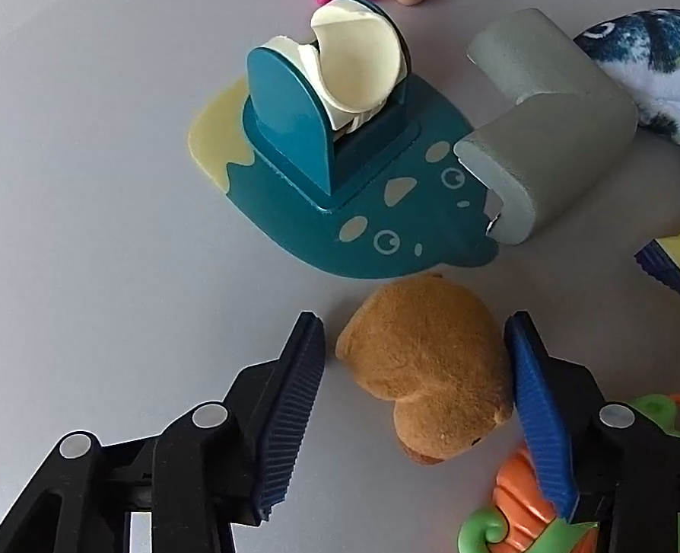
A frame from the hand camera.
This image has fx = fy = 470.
From the lens, the surface at (x=199, y=232) is about 14.2 centimeters away.
In this photo, of the surface at (x=561, y=410) and the surface at (x=656, y=328), the more distant one is the surface at (x=656, y=328).
From the lens, the surface at (x=112, y=491) is about 7.3 centimeters away.
As far as I can tell, the surface at (x=452, y=426) is 10.2 centimeters from the camera.
From the lens, the surface at (x=385, y=199) is about 14.3 centimeters away.
The distance between the lens and the surface at (x=391, y=442) is 12.1 centimeters.
